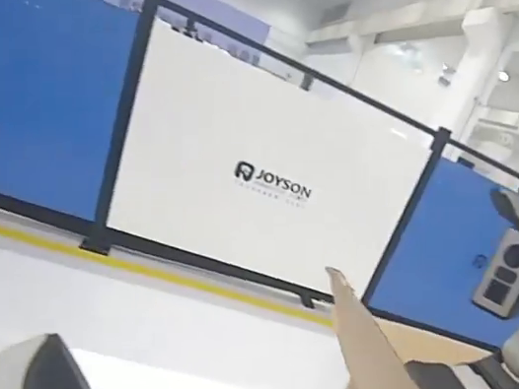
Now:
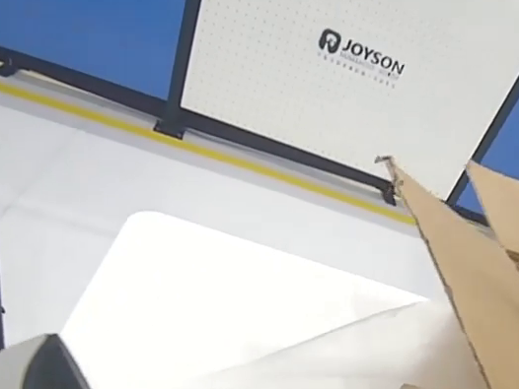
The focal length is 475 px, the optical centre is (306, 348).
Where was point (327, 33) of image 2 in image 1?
[241, 165]
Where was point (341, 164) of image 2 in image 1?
[259, 273]
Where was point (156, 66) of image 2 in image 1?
[83, 190]
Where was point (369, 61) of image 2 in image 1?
[280, 187]
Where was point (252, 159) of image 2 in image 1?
[176, 271]
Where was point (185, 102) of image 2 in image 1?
[110, 222]
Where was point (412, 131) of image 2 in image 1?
[322, 245]
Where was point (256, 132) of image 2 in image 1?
[179, 248]
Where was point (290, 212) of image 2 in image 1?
[213, 320]
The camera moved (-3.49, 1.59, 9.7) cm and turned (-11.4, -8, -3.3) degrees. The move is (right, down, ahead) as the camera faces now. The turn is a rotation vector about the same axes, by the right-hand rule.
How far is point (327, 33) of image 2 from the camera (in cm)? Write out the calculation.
Match in image 1: (241, 165)
Lens distortion: too large to triangulate
Depth ≈ 201.0 cm
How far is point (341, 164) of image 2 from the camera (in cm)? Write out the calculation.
Match in image 1: (259, 273)
Lens distortion: small
With the camera's turn undone = (259, 273) rotated by (11.4, 8, 3.3) degrees = (332, 171)
Shift in x = 332 - 341 = -9 px, too small to triangulate
Depth ≈ 240.2 cm
